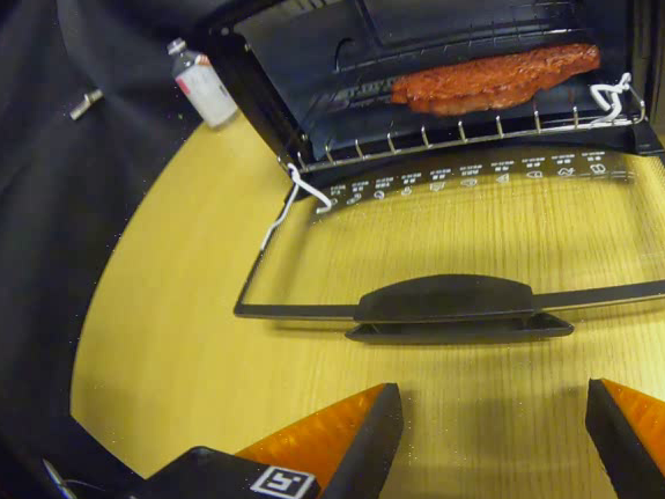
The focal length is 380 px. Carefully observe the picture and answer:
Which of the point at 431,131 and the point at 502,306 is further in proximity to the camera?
the point at 431,131

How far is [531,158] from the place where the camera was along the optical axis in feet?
0.68

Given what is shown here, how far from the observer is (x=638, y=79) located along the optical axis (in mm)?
139

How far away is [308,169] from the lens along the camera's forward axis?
0.942 feet

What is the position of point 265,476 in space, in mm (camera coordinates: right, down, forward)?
(-24, 64, 80)

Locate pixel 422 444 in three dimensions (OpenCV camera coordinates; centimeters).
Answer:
(3.2, 10.3, 15.1)

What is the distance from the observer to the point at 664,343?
0.11 m

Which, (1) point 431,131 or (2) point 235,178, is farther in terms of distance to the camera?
(2) point 235,178

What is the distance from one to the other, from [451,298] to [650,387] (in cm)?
10.2

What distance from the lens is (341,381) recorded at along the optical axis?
0.637 feet

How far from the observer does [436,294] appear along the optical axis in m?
0.16

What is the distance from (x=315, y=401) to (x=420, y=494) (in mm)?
79

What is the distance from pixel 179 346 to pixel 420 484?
0.22 meters

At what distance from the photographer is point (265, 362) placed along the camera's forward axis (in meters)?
0.23

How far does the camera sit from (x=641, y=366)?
0.12 meters

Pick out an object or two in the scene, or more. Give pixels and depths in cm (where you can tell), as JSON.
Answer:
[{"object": "black toaster oven", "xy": [475, 26]}, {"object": "small bottle", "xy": [201, 83], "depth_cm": 51.1}, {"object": "wire rack", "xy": [475, 130]}, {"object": "black handle", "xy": [458, 306], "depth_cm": 15.4}]

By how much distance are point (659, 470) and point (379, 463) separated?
8.8cm

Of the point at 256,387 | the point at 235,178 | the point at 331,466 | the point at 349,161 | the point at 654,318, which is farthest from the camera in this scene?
the point at 235,178
